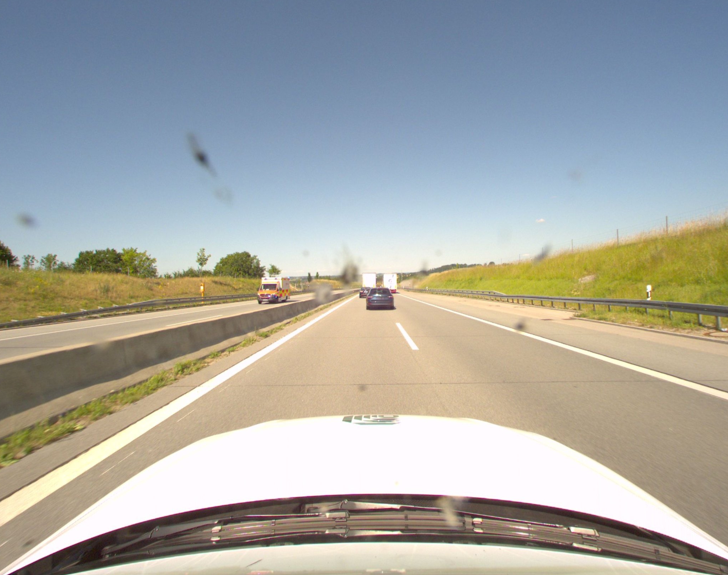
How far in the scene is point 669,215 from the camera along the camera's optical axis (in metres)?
19.8

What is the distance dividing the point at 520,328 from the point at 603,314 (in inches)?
237

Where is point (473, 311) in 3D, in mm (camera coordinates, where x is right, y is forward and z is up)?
(6176, 19333, -1343)

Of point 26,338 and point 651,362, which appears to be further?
point 26,338

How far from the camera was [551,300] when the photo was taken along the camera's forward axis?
21070mm

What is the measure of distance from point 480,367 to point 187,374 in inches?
208

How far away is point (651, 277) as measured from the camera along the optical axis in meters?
17.1

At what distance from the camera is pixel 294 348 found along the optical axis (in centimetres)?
861

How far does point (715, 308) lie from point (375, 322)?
10564mm

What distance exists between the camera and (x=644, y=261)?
18116 mm

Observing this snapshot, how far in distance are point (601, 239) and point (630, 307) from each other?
14.3 meters

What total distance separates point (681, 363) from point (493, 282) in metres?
35.3

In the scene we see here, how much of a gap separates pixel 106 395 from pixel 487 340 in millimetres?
8225

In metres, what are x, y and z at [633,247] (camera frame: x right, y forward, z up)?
(16.41, 20.87, 2.41)

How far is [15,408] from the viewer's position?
382 cm

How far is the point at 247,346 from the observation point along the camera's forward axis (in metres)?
9.11

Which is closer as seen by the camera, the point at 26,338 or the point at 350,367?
the point at 350,367

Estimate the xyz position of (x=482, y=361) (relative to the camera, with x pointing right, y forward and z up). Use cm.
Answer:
(233, 677, -144)

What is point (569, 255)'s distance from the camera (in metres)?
28.3

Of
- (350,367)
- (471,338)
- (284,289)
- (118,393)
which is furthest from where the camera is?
(284,289)

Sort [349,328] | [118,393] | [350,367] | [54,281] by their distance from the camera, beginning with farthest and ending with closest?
1. [54,281]
2. [349,328]
3. [350,367]
4. [118,393]

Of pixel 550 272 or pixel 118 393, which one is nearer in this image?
pixel 118 393

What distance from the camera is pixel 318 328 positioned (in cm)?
1278
